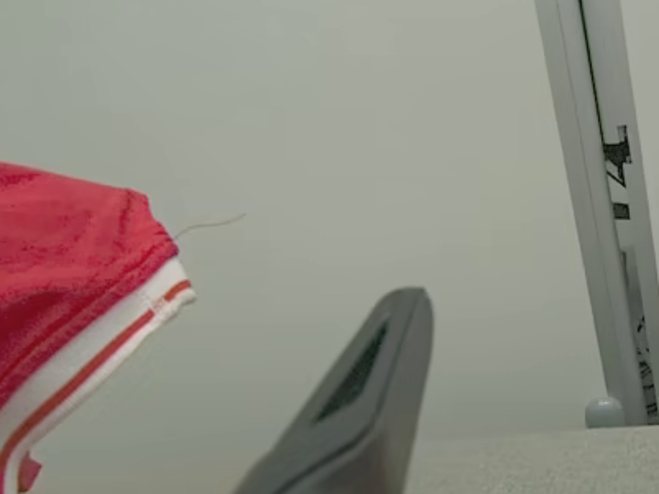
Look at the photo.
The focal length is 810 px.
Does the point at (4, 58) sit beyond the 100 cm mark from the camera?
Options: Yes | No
No

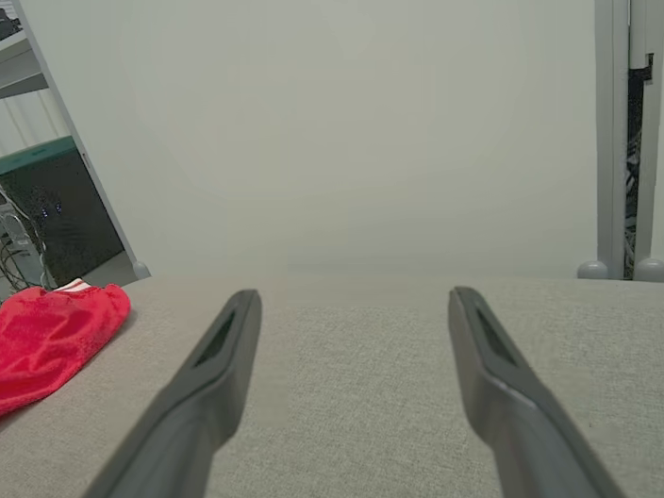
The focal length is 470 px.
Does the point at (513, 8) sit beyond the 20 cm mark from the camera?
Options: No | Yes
Yes

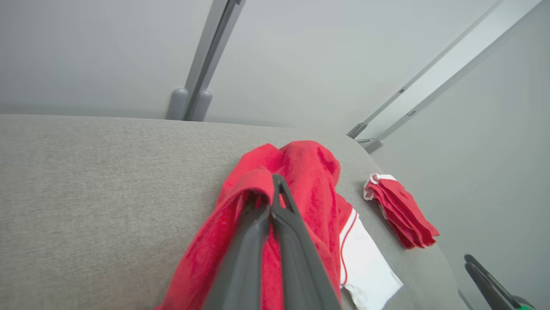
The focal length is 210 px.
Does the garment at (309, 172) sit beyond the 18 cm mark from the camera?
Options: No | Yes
Yes

